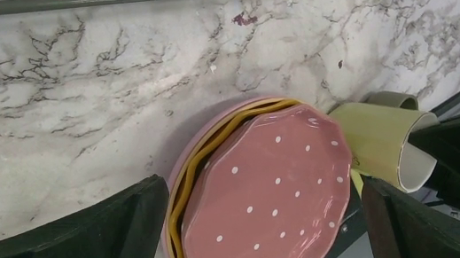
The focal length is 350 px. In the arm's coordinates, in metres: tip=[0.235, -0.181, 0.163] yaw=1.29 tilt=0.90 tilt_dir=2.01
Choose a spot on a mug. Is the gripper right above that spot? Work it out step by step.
Mug: pixel (378, 130)
Spot straight below the gripper: (128, 119)
Gap right in the picture ~ 0.216 m
Gap up in the picture ~ -0.038 m
Picture right, in the arm's axes = (cos(yaw), sin(yaw)) = (cos(1.29), sin(1.29)) = (0.277, 0.961)
Picture up, in the arm's axes = (-sin(yaw), cos(yaw)) = (-0.961, 0.277)
Move = gap right * picture right + gap up * picture up = 0.216 * (0.277, 0.961) + (-0.038) * (-0.961, 0.277) = (0.096, 0.197) m
Goal = tip + move = (0.235, -0.181) + (0.096, 0.197) = (0.331, 0.016) m
Length of the move = sqrt(0.096**2 + 0.197**2) = 0.219 m
Lined up (within 0.02 m)? 0.219 >= 0.02, so no
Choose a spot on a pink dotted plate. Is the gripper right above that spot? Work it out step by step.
Pink dotted plate: pixel (268, 204)
Spot straight below the gripper: (128, 119)
Gap right in the picture ~ 0.094 m
Gap up in the picture ~ -0.086 m
Picture right, in the arm's axes = (cos(yaw), sin(yaw)) = (cos(1.29), sin(1.29)) = (0.277, 0.961)
Picture up, in the arm's axes = (-sin(yaw), cos(yaw)) = (-0.961, 0.277)
Move = gap right * picture right + gap up * picture up = 0.094 * (0.277, 0.961) + (-0.086) * (-0.961, 0.277) = (0.109, 0.067) m
Goal = tip + move = (0.235, -0.181) + (0.109, 0.067) = (0.344, -0.114) m
Length of the move = sqrt(0.109**2 + 0.067**2) = 0.128 m
Lined up (within 0.02 m)? 0.128 >= 0.02, so no
